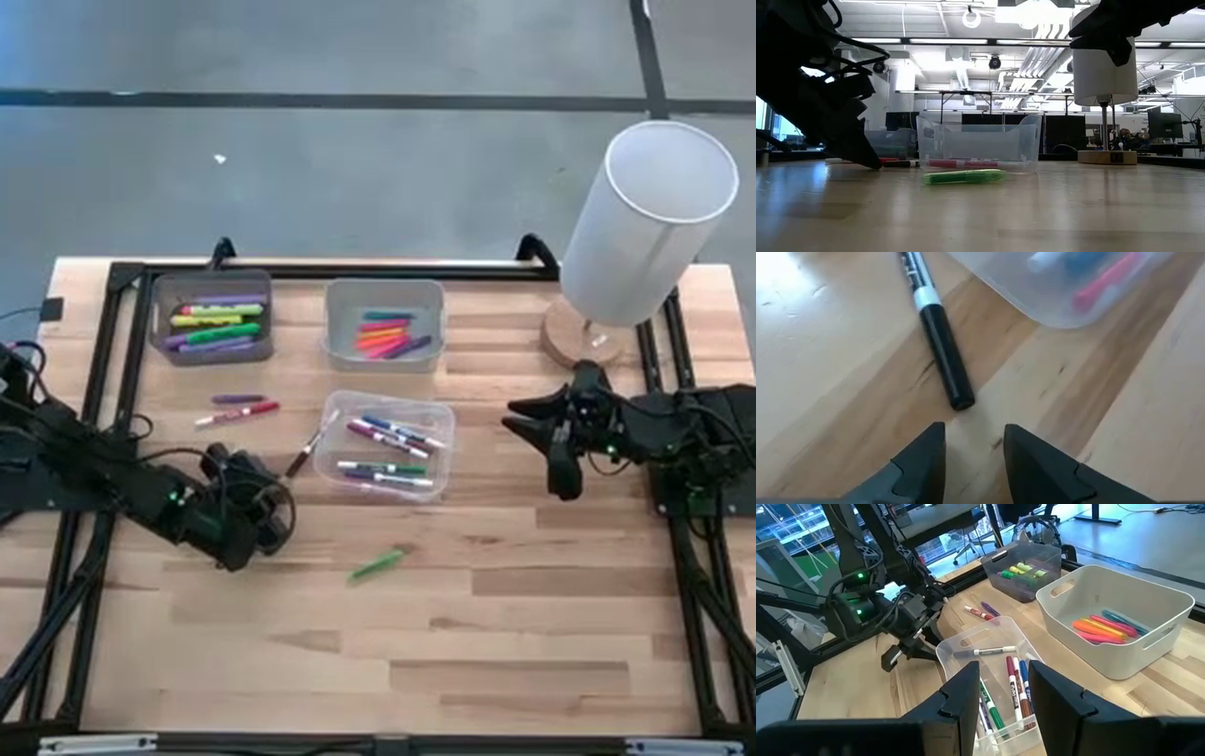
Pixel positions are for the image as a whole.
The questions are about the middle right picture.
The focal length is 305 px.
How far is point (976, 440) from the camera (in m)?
0.12
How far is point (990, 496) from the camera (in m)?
0.11
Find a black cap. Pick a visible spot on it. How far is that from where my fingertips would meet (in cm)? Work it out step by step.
Where the fingertips would meet: pixel (980, 440), depth ≈ 11.0 cm
Black cap: pixel (931, 318), depth ≈ 13.4 cm
Ahead = object depth - fingertip depth = 13.4 - 11.0 = 2.4 cm
Right of the fingertips ≈ -2.0 cm
Down from the fingertips ≈ -4.9 cm
Total distance = sqrt(ahead^2 + right^2 + down^2) = sqrt(2.4^2 + (-2.0)^2 + (-4.9)^2) = 5.8 cm
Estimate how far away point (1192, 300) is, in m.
0.16
